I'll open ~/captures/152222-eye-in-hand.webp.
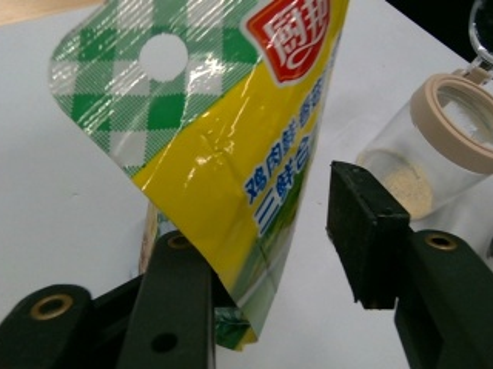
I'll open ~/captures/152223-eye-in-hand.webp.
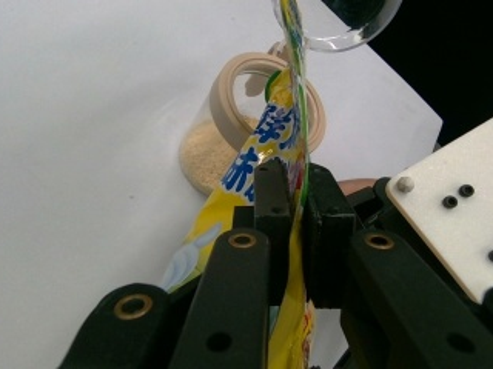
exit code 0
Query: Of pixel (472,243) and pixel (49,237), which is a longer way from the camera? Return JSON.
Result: {"value": "pixel (49,237)"}
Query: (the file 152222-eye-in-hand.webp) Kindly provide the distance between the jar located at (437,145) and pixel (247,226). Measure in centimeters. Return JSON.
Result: {"value_cm": 19.2}
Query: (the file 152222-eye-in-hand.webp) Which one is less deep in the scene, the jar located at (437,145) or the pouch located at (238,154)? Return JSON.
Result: {"value": "pouch"}
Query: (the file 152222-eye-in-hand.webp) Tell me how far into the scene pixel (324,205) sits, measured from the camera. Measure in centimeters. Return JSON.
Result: {"value_cm": 26.5}
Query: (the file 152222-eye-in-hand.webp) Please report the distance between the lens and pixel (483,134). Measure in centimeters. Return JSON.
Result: {"value_cm": 24.5}
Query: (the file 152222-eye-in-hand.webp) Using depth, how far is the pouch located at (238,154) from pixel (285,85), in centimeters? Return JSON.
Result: {"value_cm": 2.3}
